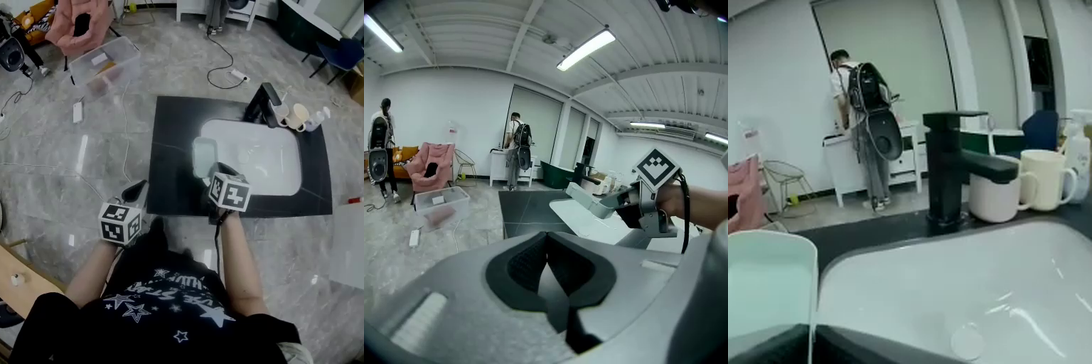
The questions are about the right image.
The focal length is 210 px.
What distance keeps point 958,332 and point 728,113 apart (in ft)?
10.447

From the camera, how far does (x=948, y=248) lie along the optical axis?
0.322 metres

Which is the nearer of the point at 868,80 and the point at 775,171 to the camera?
the point at 868,80

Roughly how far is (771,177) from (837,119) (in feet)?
3.690

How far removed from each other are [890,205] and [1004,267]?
6.447 ft

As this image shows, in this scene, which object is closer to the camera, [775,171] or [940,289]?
[940,289]

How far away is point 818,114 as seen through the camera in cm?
244.6

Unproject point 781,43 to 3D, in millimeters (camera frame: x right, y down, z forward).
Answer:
(-1380, -1839, 2088)

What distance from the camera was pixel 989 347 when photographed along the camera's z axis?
0.660ft

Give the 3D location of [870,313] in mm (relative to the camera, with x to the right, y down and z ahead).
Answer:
(-36, 154, 215)

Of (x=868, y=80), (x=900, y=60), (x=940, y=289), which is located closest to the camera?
(x=940, y=289)

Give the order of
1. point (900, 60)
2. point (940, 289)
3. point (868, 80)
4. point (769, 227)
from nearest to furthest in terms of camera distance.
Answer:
1. point (940, 289)
2. point (769, 227)
3. point (868, 80)
4. point (900, 60)

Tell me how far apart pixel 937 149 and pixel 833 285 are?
0.249 metres

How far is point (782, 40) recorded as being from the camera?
2.088m

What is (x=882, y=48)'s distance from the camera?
8.461ft

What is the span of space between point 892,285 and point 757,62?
9.961ft

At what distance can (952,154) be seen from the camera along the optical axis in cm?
32.9

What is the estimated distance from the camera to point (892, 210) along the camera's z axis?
2.112 meters

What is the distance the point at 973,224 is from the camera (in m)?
0.371

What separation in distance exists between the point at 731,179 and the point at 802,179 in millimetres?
1013

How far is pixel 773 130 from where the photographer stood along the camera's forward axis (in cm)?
229.3

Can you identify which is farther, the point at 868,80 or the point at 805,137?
the point at 805,137

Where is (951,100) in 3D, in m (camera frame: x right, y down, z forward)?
(0.600, -1.094, 3.032)
